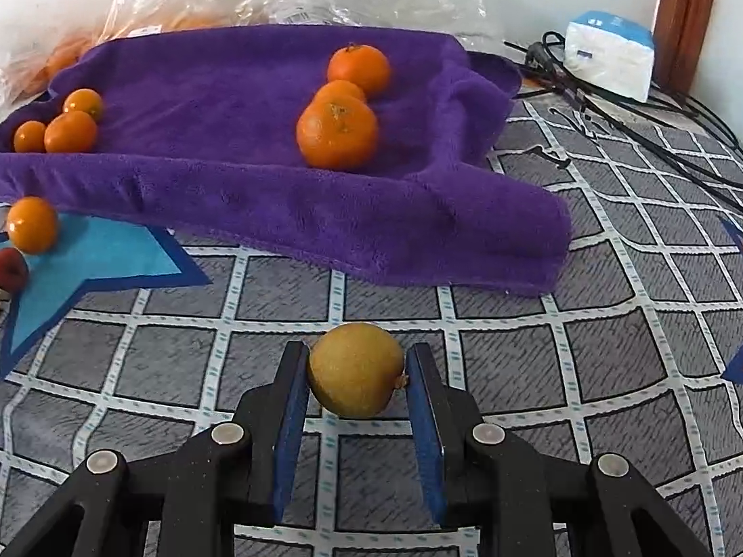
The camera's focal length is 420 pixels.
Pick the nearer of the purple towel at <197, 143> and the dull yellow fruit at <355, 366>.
the dull yellow fruit
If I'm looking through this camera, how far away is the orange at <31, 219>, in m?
0.168m
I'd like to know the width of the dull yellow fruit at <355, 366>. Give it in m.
0.025m
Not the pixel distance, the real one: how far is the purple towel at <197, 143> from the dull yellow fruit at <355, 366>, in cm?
19.1cm
